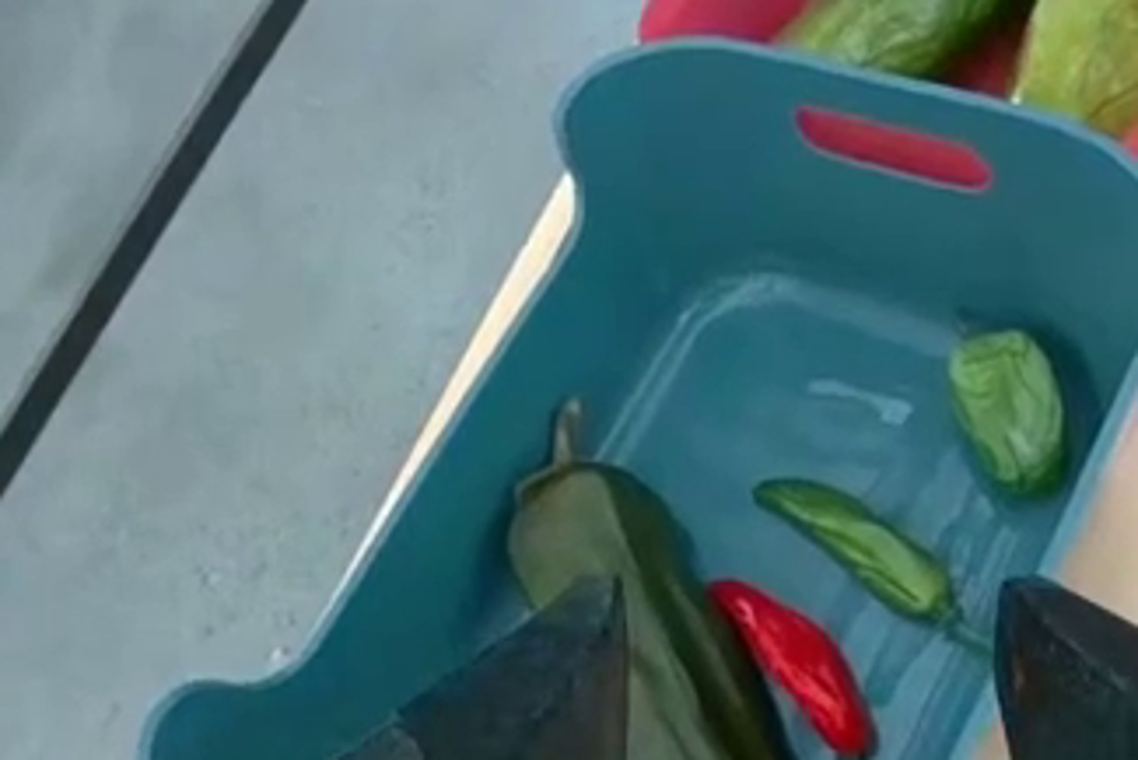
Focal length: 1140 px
If you measured the pale green vegetable at pixel column 996, row 369 with a tape, what would you get along its longest side, in millimeters?
=> ~38 millimetres
In three-dimensional space, how far apart are the red chili at pixel column 786, row 639 and the teal basket at pixel column 779, row 271, in millimeters?
=> ~100 millimetres
Give your best guess for how wide the pale green vegetable at pixel column 996, row 369 is. [millimeters]
=> ~23 millimetres
Report the depth value at the teal basket. [millimeters]
=> ~304 millimetres
